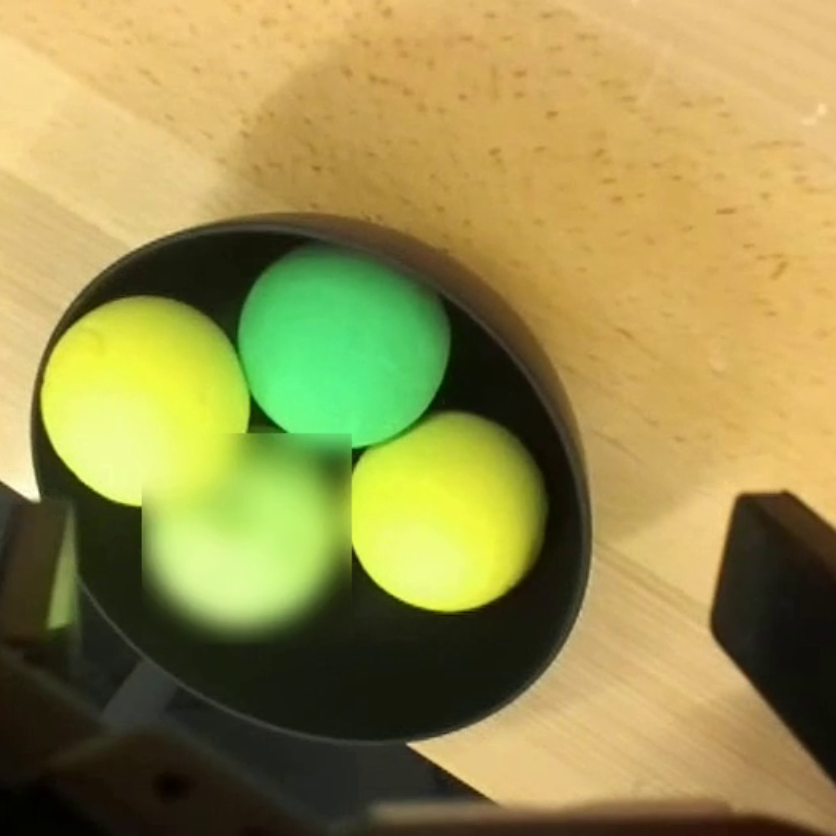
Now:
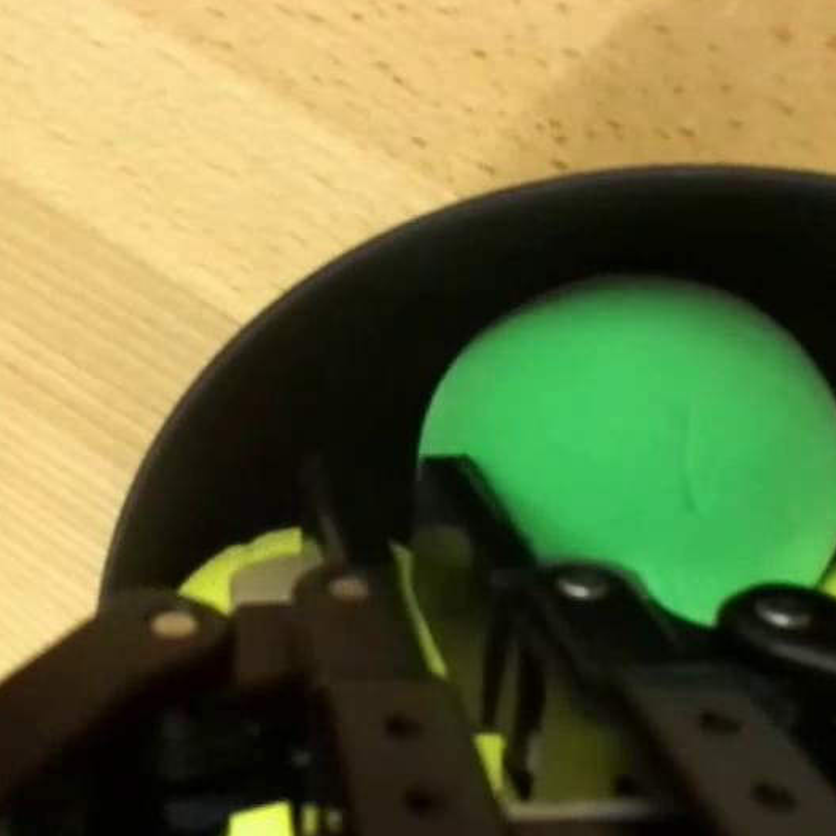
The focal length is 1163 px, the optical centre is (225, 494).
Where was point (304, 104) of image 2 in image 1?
[103, 91]
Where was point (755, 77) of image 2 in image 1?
[337, 94]
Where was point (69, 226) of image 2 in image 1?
out of view
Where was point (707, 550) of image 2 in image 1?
[293, 363]
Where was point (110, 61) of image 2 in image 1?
out of view
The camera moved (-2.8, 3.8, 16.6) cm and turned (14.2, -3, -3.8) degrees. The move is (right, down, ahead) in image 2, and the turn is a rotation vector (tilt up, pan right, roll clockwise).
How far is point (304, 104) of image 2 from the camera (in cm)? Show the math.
In image 1: (103, 91)
Lens distortion: small
With the camera's turn undone = (103, 91) rotated by (-14.2, 3, 3.8) degrees = (185, 390)
Disparity in y = 390 - 104 = 286 px
Pixels from centre = 390 - 494 = -104 px
Depth = (focal length × move down - pixels from centre × move ahead) / disparity = (1163 × 3.8 - (-104) × 16.6) / 286 = (4419.4 - (-1726.4)) / 286 = 6145.8 / 286 = 21.5 cm
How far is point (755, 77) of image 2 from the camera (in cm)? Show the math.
In image 1: (337, 94)
Lens distortion: small
With the camera's turn undone = (337, 94) rotated by (-14.2, 3, 3.8) degrees = (408, 405)
Disparity in x = 408 - 755 = -347 px
Pixels from centre = 408 - 225 = 183 px
Depth = (focal length × move right - pixels from centre × move ahead) / disparity = (1163 × (-2.8) - 183 × 16.6) / (-347) = (-3256.4 - 3037.8) / (-347) = -6294.2 / (-347) = 18.1 cm
